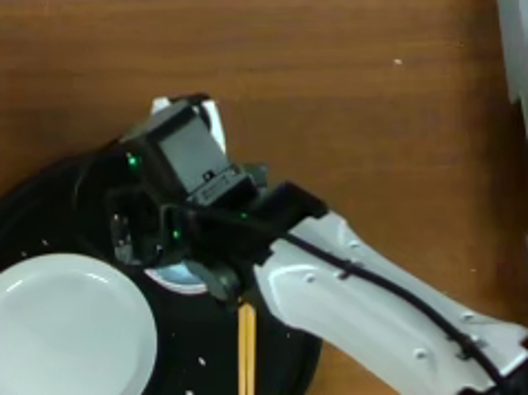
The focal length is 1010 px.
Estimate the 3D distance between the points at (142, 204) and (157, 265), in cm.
5.2
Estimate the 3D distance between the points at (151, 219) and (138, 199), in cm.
1.9
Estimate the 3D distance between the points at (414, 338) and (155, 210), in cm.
32.4
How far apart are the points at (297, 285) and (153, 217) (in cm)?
23.7
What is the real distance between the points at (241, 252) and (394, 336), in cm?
12.5
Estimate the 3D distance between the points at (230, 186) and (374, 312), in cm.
17.6
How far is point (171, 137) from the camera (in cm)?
67.0
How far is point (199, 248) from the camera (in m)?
0.67
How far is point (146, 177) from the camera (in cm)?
70.2
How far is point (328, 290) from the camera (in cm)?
57.9
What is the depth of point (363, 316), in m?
0.56
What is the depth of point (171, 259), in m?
0.81
